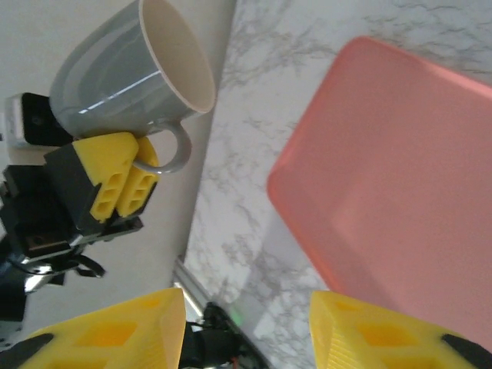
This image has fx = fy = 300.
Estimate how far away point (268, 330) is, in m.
0.481
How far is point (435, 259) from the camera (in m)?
0.291
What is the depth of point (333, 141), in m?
0.416
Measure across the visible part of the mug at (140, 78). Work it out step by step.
Real span ~ 9.7 cm
Edges: (76, 47), (207, 112)
Span in the image = sqrt((207 - 76)**2 + (112 - 47)**2) = 146 px
